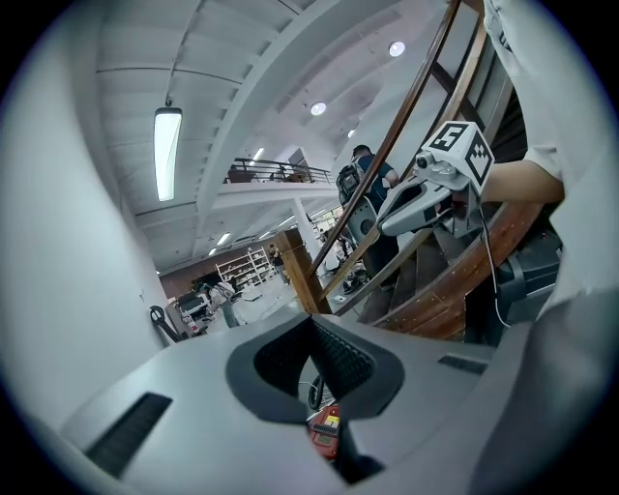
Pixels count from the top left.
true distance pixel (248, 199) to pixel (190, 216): 124.6 centimetres
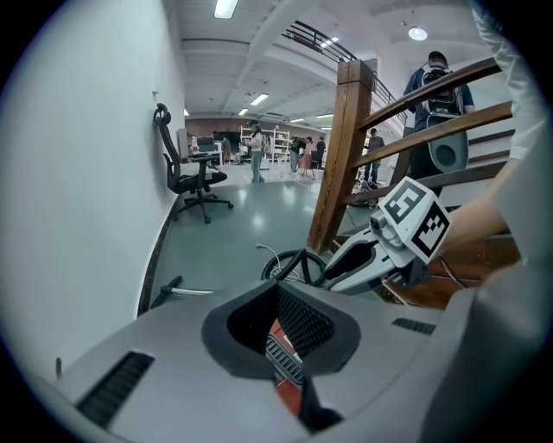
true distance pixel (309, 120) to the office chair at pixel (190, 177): 617.3 centimetres
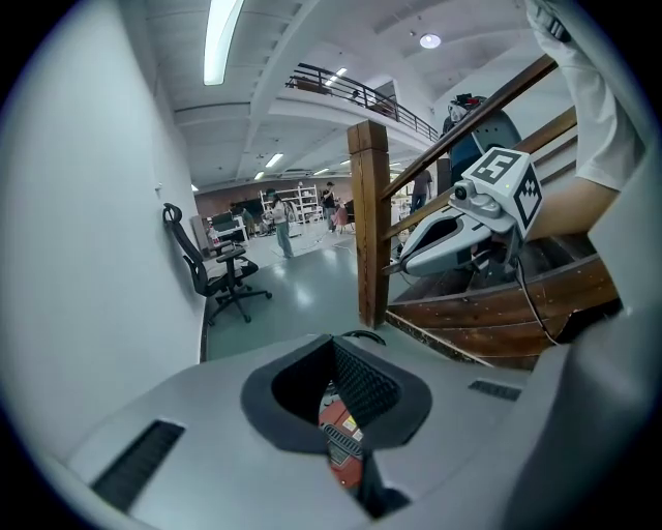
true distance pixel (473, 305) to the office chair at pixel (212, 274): 176.1 centimetres
